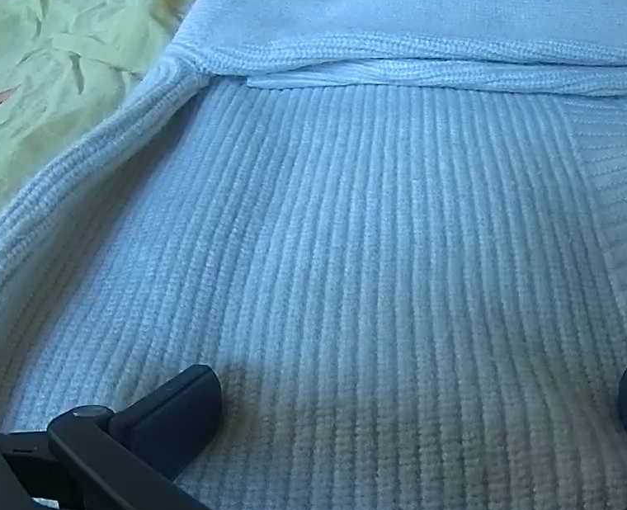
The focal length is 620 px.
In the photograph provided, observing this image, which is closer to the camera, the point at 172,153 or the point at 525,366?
the point at 525,366

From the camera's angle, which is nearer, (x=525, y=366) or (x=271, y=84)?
(x=525, y=366)

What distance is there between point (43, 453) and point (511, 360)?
101mm

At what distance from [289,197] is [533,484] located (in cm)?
11.4

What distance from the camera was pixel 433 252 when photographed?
164 millimetres

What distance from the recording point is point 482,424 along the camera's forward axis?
0.124 m

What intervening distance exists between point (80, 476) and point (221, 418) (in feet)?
0.178

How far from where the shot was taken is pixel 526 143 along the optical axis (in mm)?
200

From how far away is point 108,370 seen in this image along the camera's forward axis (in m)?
0.145

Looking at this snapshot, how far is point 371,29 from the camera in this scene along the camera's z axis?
0.841ft

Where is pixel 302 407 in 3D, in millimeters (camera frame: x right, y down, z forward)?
(-3, 34, 134)

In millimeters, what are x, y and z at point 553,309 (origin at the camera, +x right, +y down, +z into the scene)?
(59, 14, 144)

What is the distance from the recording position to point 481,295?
151 mm

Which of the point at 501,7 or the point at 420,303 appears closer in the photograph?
the point at 420,303

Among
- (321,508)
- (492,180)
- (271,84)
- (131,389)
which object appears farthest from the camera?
(271,84)

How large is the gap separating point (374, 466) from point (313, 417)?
18 mm

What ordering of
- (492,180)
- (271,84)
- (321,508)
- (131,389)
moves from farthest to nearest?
(271,84) > (492,180) > (131,389) > (321,508)

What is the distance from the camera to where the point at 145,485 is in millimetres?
78

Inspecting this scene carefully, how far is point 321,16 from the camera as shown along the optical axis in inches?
11.00

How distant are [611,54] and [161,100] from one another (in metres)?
0.183

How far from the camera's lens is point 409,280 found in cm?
15.8

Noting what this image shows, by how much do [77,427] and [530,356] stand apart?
0.324 feet

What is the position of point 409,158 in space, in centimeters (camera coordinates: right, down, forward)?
(3.2, -3.2, 20.0)
